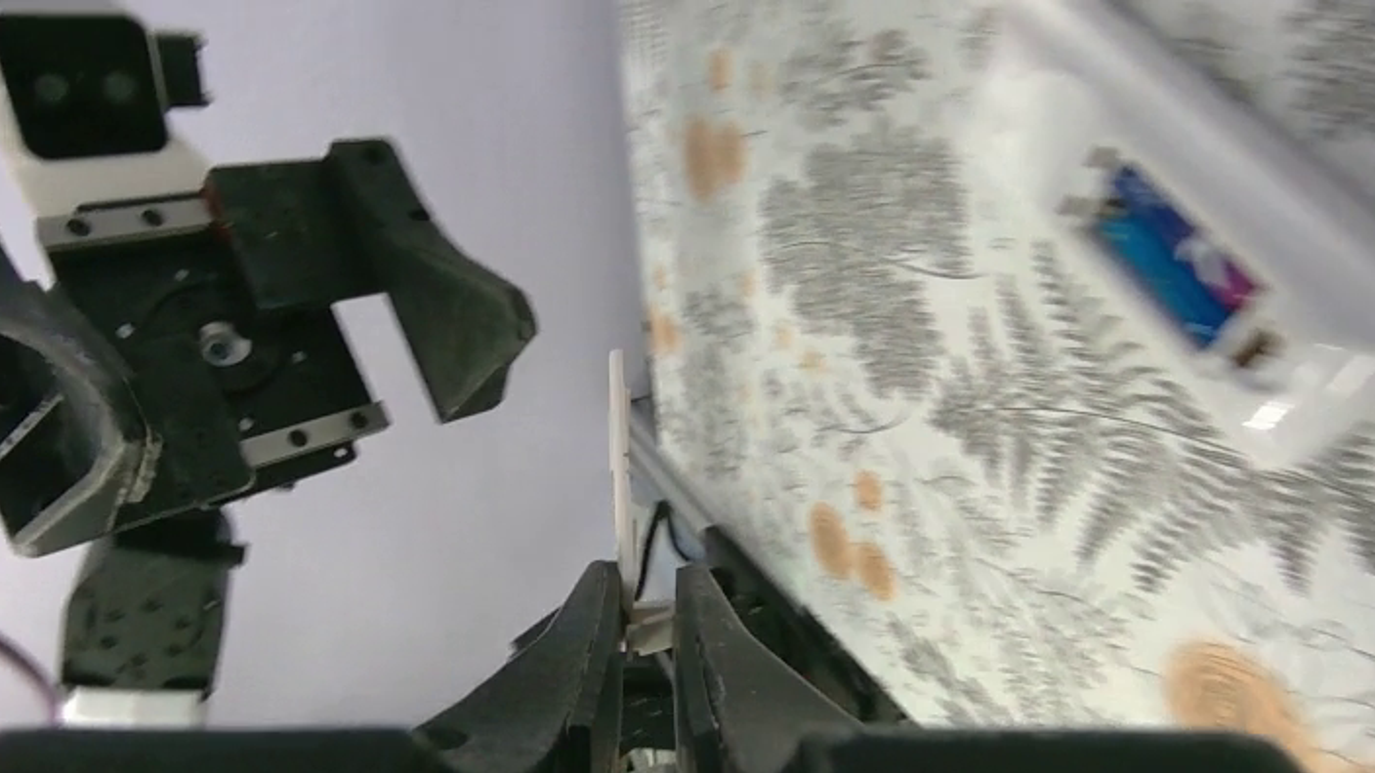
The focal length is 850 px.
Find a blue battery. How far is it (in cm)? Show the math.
Position in the image: (1131, 243)
Edge pixels: (1108, 215), (1218, 334)
Size in pixels = √((1218 − 1108)² + (334 − 215)²) = 162 px
Physical size ≈ 3.8 cm
Depth = focal length × physical size / size in pixels = 850 × 3.8 / 162 = 19.9 cm
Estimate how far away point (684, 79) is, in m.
0.457
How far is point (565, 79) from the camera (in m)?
0.622
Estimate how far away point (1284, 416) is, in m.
0.170
